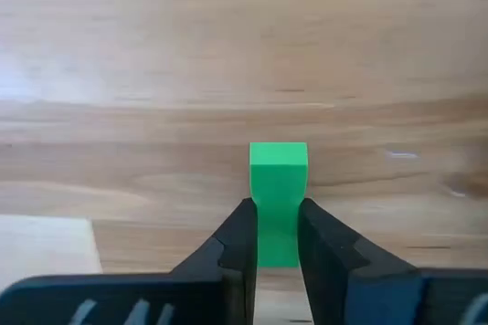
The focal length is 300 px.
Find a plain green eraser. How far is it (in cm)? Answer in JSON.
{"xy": [278, 193], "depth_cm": 10.0}
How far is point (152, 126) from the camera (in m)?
0.116
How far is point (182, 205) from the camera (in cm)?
12.7
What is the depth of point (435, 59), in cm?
9.9
